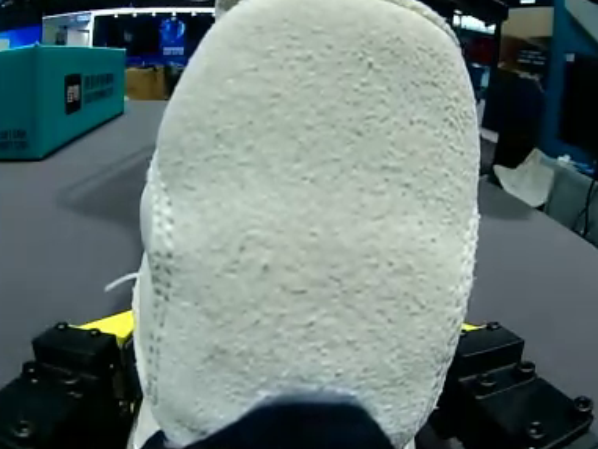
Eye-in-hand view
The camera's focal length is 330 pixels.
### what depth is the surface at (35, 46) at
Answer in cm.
24.5 cm

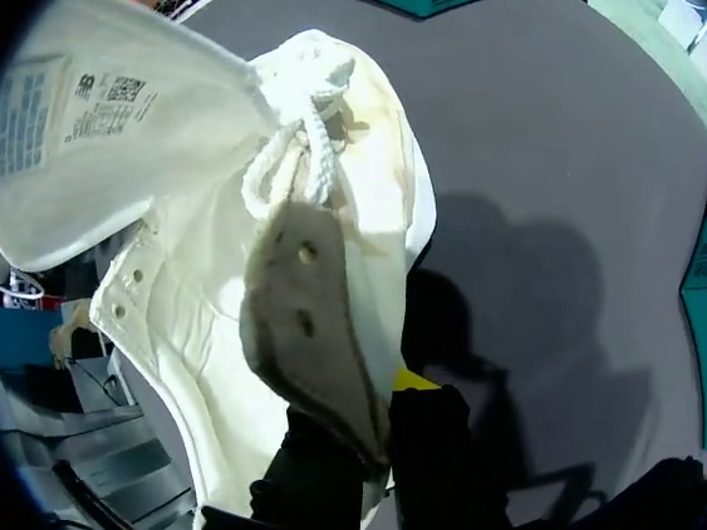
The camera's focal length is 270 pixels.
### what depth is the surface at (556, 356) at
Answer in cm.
14.2 cm

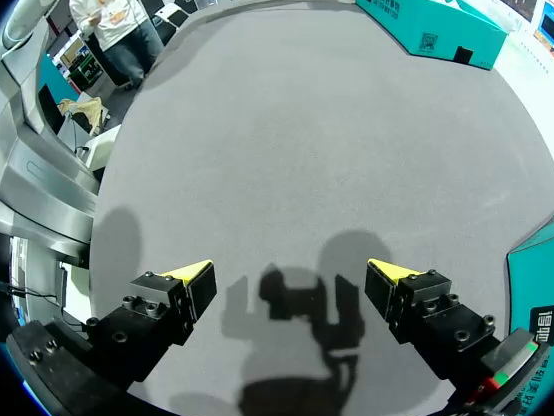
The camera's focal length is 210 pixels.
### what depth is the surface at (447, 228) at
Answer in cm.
18.0 cm

